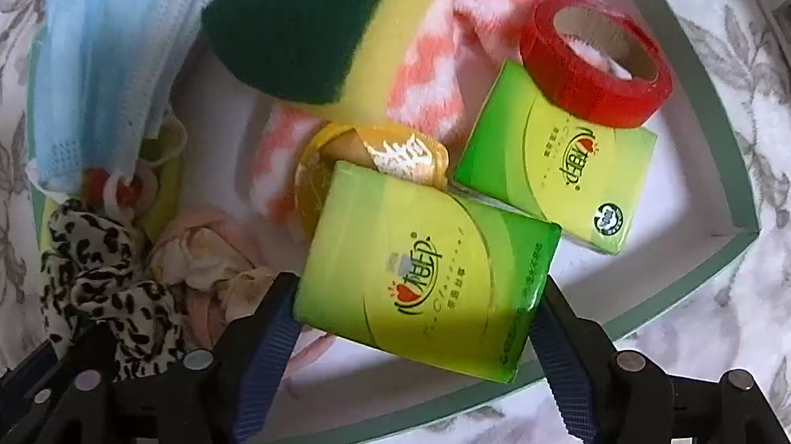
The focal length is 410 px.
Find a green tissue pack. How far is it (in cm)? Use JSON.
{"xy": [426, 268], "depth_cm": 10.1}
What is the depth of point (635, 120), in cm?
12.3
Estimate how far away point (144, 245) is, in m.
0.135
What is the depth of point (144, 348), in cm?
11.0
